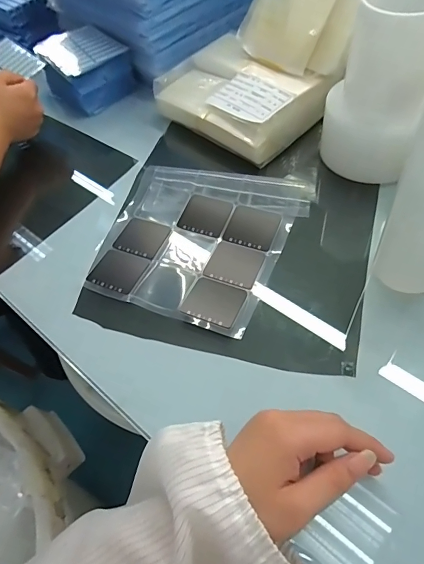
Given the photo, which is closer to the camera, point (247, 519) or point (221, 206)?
point (247, 519)

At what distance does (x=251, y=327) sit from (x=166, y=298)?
9.2 cm

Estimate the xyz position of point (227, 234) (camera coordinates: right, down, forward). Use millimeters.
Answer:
(18, -54, 453)

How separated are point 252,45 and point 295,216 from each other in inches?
10.50

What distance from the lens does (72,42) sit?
667 mm

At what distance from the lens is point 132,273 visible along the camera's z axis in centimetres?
43.4

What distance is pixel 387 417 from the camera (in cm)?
70.4

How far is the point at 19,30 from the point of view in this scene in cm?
70.1

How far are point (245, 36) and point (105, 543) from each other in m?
0.598

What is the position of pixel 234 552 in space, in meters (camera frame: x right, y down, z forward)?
(0.014, 0.163, 0.239)

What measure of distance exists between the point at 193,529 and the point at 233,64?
1.826 feet

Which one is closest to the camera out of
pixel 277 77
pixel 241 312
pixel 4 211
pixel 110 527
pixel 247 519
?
pixel 247 519

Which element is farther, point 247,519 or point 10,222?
point 10,222

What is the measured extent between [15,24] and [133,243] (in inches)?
20.89

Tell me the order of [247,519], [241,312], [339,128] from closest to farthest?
[247,519] < [241,312] < [339,128]

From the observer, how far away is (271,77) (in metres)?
0.522

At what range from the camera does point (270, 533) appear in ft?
0.819

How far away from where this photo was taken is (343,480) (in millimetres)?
260

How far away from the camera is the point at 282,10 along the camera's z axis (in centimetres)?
49.4

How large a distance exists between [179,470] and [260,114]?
16.01 inches

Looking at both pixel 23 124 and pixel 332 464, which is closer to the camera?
pixel 332 464

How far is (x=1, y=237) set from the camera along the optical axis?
22.33 inches

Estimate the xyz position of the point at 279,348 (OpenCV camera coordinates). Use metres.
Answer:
(0.064, 0.064, 0.380)
